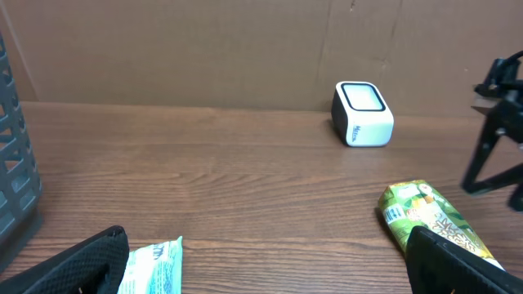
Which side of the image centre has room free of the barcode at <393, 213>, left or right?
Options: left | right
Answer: left
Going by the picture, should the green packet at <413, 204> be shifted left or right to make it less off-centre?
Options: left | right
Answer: left
